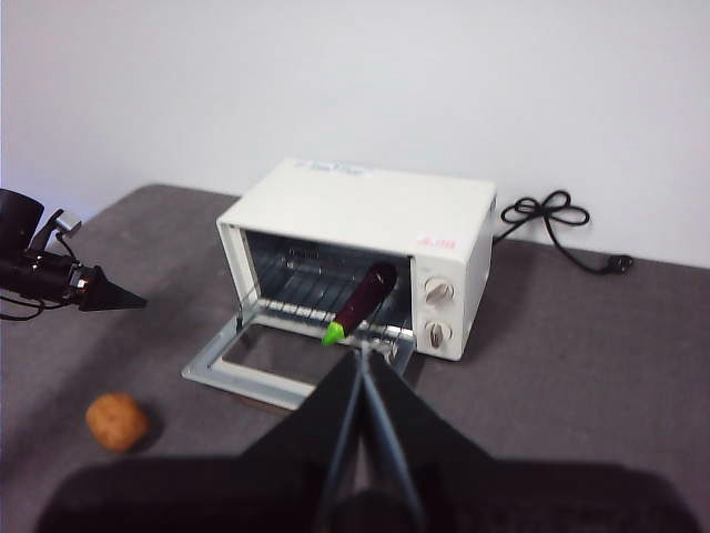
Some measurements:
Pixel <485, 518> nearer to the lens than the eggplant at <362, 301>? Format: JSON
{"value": true}

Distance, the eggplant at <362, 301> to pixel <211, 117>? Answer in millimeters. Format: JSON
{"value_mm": 641}

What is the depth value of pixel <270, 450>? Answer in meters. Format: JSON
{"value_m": 0.081}

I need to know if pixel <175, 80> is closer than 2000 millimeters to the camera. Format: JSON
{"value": true}

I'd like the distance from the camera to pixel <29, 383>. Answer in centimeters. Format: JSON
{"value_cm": 74.4}

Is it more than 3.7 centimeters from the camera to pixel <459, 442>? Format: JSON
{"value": true}

